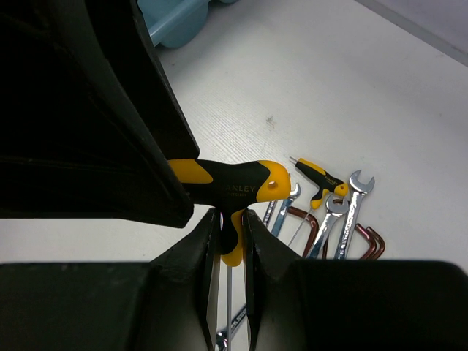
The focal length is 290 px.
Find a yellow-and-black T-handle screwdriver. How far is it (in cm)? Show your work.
Pixel: (227, 186)
Opposite edges: (214, 206), (284, 167)
Apparent span = √((284 − 214)² + (206 − 167)²) = 80 px
Physical span ≈ 3.7 cm
Depth = focal length × physical span / apparent span = 290 × 3.7 / 80 = 13.4 cm
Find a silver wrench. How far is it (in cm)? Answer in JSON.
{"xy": [361, 189], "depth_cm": 38.3}
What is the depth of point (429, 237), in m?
0.365
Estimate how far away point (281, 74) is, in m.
0.450
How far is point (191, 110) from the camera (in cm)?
45.0
